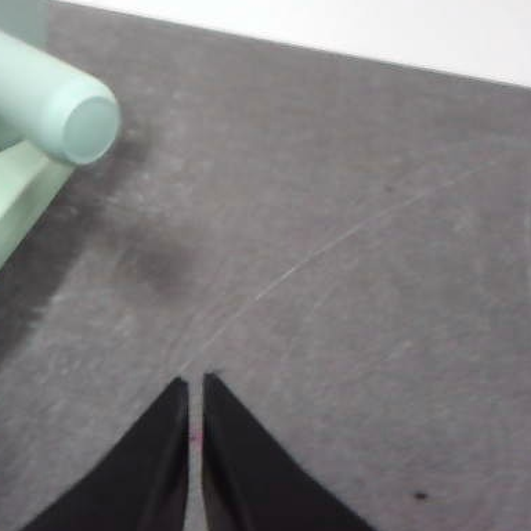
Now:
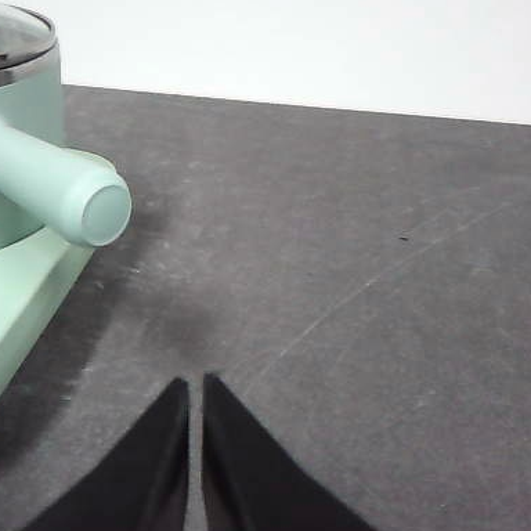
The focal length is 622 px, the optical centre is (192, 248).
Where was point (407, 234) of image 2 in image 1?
[392, 185]
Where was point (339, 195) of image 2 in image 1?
[327, 140]
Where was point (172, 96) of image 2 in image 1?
[159, 20]
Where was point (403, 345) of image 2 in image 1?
[381, 296]
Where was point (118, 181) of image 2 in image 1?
[105, 94]
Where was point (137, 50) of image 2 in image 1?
out of view
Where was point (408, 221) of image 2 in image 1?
[395, 172]
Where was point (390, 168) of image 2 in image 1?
[380, 116]
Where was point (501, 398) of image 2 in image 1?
[474, 356]
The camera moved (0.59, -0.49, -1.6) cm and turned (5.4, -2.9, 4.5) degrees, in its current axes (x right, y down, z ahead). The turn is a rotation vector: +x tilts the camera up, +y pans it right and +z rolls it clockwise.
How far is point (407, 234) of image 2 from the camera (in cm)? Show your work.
In image 1: (392, 185)
Lens distortion: small
Without the rotation = (392, 185) rotated by (-5.4, 2.9, -4.5) degrees = (423, 226)
Shift in x = 423 - 407 = 16 px
Pixels from centre = 423 - 192 = 231 px
Depth = (focal length · move right - pixels from centre · move ahead) / shift = (622 · 0.59 - 231 · (-1.6)) / 16 = (366.98 - (-369.6)) / 16 = 736.58 / 16 = 46.0 cm
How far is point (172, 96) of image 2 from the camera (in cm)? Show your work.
In image 1: (159, 20)
Lens distortion: small
Without the rotation = (159, 20) rotated by (-5.4, 2.9, -4.5) degrees = (176, 87)
Shift in y = 87 - 96 = -9 px, too small to triangulate
Estimated depth ≈ 72.0 cm
